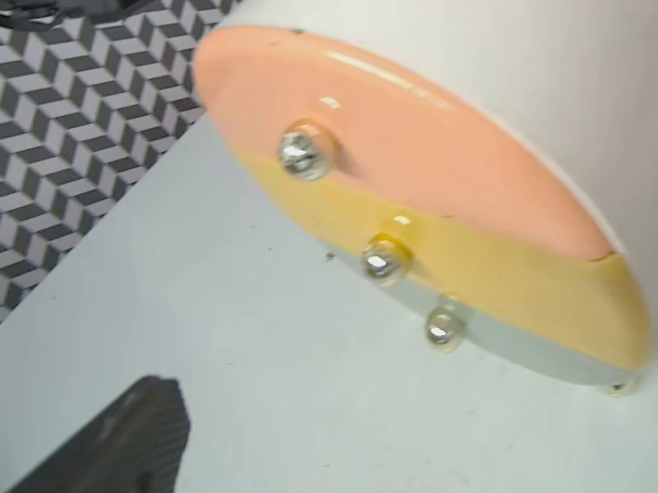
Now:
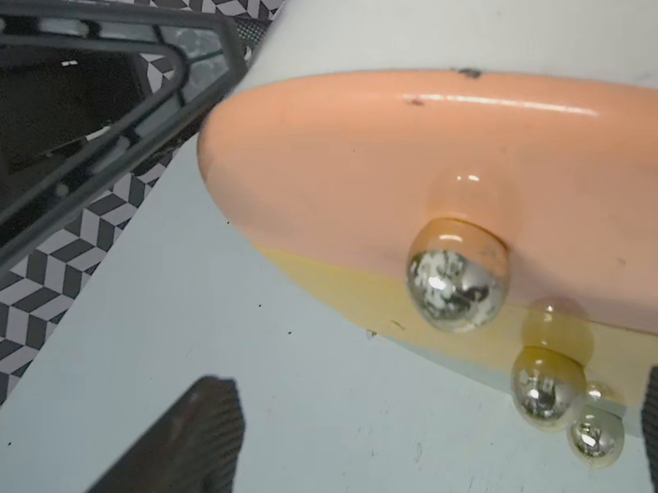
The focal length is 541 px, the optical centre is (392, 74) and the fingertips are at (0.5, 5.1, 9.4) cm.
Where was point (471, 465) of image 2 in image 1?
[373, 356]
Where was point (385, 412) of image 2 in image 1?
[325, 314]
